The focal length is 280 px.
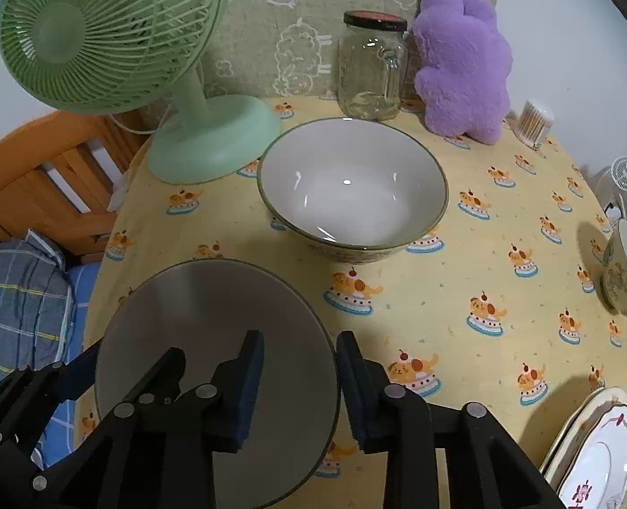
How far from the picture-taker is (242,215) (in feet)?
0.786

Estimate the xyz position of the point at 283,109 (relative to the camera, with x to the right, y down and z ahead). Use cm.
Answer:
(-3.8, -19.5, 33.0)

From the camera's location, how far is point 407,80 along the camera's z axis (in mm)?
331

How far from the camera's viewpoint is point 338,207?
0.701 ft

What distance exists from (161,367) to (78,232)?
725 millimetres

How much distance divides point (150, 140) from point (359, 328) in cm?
41.7

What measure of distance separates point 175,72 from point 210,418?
0.721ft

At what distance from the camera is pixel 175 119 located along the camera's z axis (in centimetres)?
29.9

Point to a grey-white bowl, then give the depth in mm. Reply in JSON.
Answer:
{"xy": [211, 316], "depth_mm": 139}

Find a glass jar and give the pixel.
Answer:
[373, 67]

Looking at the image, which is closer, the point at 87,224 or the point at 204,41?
the point at 204,41

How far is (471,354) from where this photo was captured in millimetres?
172

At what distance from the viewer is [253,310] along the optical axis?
5.27 inches

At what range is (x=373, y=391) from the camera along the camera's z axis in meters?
0.078

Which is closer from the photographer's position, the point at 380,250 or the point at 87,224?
the point at 380,250

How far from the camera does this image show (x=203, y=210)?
24.4 cm

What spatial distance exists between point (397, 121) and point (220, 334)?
32.6 cm

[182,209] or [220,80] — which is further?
[220,80]

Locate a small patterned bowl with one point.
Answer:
[626,272]

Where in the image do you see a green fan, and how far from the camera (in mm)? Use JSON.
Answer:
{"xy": [167, 80], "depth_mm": 159}

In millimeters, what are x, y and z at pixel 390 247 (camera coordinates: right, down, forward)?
(40, -4, 140)

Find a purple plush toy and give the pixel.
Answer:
(460, 57)
